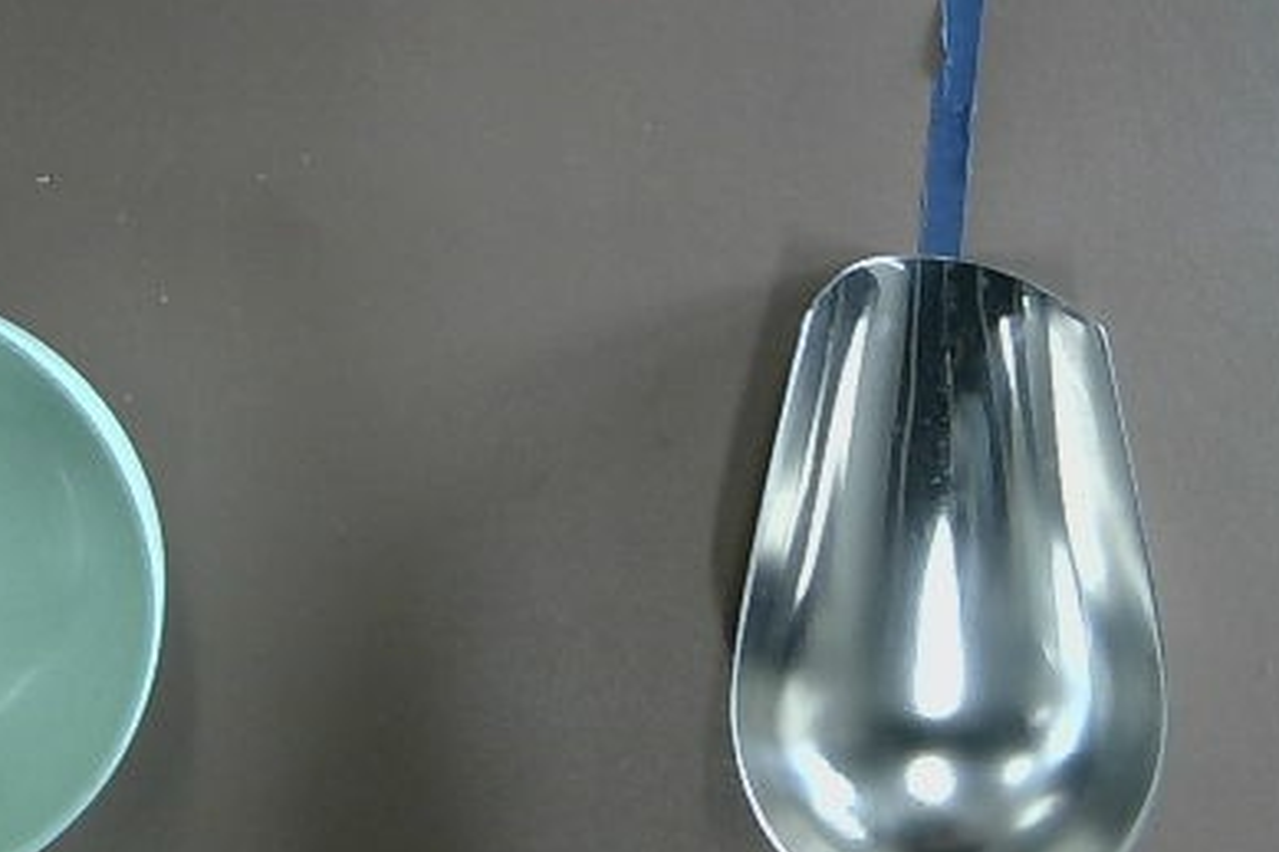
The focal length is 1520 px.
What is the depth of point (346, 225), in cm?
36.4
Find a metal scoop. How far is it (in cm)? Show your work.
Position in the image: (948, 659)
Edge pixels: (734, 662), (1162, 662)
Size in the image = 1162 − 734 = 428 px
Real size ≈ 9.8 cm
Depth = focal length × real size / size in the image = 1520 × 9.8 / 428 = 34.8 cm
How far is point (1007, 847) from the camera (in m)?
0.343
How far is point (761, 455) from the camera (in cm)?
36.9
